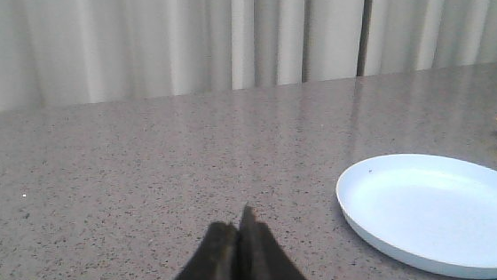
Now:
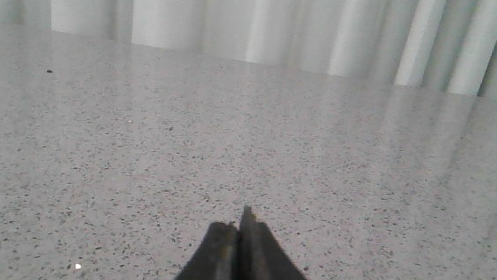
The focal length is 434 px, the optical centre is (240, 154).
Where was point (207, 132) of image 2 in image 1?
[65, 207]
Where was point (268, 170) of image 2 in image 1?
[128, 230]
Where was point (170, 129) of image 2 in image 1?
[27, 215]
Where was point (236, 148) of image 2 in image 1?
[96, 216]
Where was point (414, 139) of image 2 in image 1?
[251, 149]
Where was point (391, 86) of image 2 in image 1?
[231, 93]
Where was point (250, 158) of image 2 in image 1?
[110, 223]
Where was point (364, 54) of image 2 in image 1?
[200, 69]
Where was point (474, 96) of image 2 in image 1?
[300, 82]
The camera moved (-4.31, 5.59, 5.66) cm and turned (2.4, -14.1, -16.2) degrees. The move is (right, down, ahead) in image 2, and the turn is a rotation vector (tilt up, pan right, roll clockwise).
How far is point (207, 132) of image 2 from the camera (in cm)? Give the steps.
In image 1: (65, 207)
Lens distortion: small
Without the rotation = (65, 207) rotated by (-2.4, 14.1, 16.2) degrees = (169, 188)
Disparity in y = 188 - 132 = 56 px
Pixels from centre = 188 - 154 = 34 px
Depth = (focal length * move down - pixels from centre * move ahead) / disparity = (434 * 5.59 - 34 * 5.66) / 56 = (2426.06 - 192.44) / 56 = 2233.62 / 56 = 39.9 cm
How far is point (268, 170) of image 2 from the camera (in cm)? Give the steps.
In image 1: (128, 230)
Lens distortion: small
Without the rotation = (128, 230) rotated by (-2.4, 14.1, 16.2) degrees = (217, 227)
Disparity in y = 227 - 170 = 57 px
Pixels from centre = 227 - 154 = 73 px
Depth = (focal length * move down - pixels from centre * move ahead) / disparity = (434 * 5.59 - 73 * 5.66) / 57 = (2426.06 - 413.18) / 57 = 2012.88 / 57 = 35.3 cm
